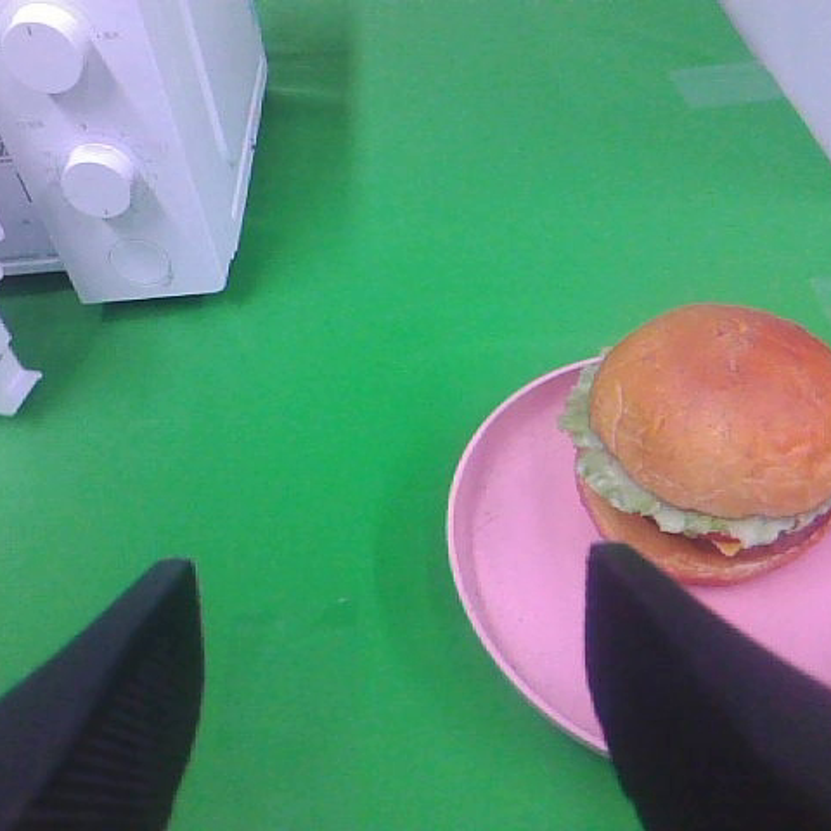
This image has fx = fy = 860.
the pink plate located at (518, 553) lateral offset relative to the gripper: 7.0 centimeters right
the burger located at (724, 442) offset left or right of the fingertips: 13.6 centimeters right
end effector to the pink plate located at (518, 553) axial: 24.7 centimeters
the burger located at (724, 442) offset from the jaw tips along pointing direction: 19.9 centimeters
